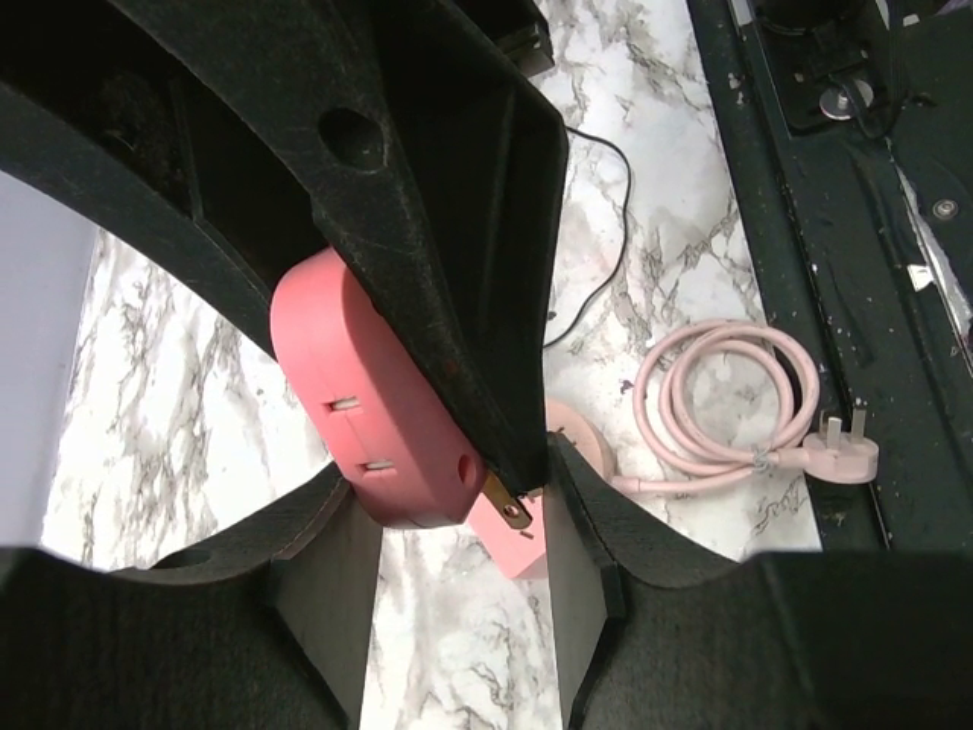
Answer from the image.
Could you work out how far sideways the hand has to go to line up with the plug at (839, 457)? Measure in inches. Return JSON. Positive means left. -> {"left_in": -7.5}
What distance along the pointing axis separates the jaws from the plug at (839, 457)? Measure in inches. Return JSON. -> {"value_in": 3.3}
